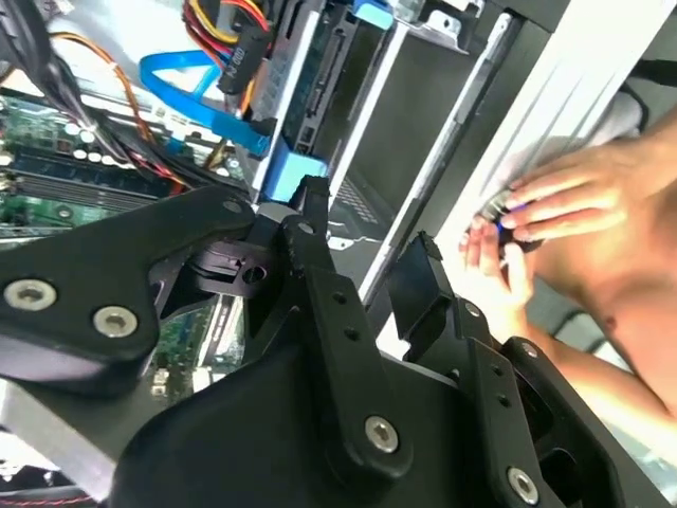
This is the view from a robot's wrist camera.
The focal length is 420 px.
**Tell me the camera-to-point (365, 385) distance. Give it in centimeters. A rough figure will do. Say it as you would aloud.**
Seven centimetres

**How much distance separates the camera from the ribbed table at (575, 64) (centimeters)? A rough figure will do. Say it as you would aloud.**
Forty-two centimetres

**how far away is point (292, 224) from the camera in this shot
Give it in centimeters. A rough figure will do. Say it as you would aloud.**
Eleven centimetres

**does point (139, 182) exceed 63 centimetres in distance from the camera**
Nope

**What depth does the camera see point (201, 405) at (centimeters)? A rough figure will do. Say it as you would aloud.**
Six centimetres

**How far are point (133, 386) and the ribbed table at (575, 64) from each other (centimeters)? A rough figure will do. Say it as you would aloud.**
Forty-nine centimetres

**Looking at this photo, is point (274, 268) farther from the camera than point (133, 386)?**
Yep

